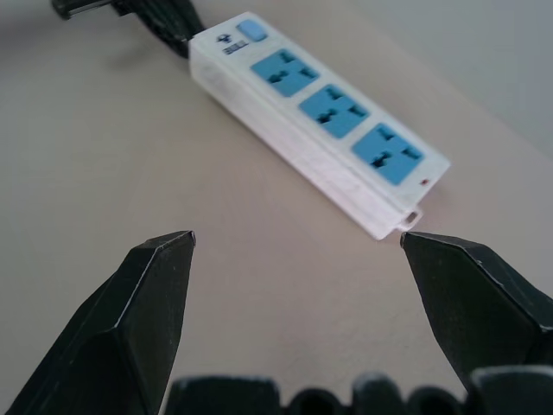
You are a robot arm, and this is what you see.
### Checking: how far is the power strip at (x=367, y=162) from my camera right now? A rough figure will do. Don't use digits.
twenty-one centimetres

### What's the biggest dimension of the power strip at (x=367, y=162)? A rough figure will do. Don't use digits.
eighteen centimetres

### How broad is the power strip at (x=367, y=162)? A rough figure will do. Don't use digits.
seven centimetres

